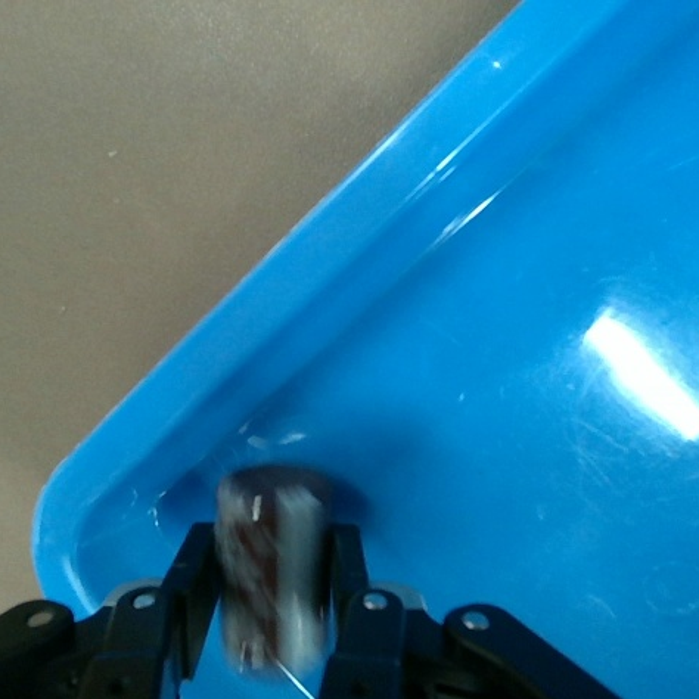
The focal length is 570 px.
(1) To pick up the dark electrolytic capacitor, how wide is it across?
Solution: My estimate is 0.023 m.
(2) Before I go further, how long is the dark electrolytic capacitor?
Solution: around 0.049 m
